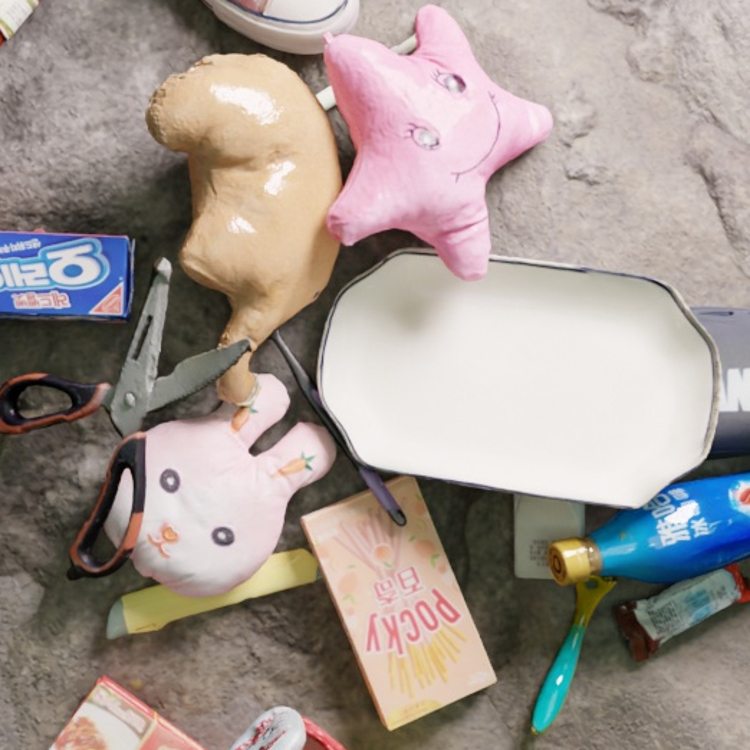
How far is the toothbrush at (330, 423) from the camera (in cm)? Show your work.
Edge pixels: (270, 334), (404, 525)
Real size across the line of sight ≈ 15.9 cm
Size in the image = √((404 - 270)² + (525 - 334)²) = 233 px
Focal length ≈ 1320 px
Distance = focal length · real size / size in the image = 1320 · 15.9 / 233 = 90.1 cm
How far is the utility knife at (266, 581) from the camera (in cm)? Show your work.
Edge pixels: (107, 622), (317, 562)
Real size across the line of sight ≈ 15.0 cm
Size in the image = √((317 - 107)² + (622 - 562)²) = 218 px
Distance = focal length · real size / size in the image = 1320 · 15.0 / 218 = 90.8 cm
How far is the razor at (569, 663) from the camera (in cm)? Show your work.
Edge pixels: (600, 576), (533, 731)
Real size across the line of sight ≈ 11.8 cm
Size in the image = √((600 - 533)² + (731 - 576)²) = 169 px
Distance = focal length · real size / size in the image = 1320 · 11.8 / 169 = 92.2 cm
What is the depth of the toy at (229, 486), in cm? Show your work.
Edge pixels: (289, 399), (129, 561)
Real size across the line of sight ≈ 15.3 cm
Size in the image = √((289 - 129)² + (561 - 399)²) = 228 px
Distance = focal length · real size / size in the image = 1320 · 15.3 / 228 = 88.6 cm
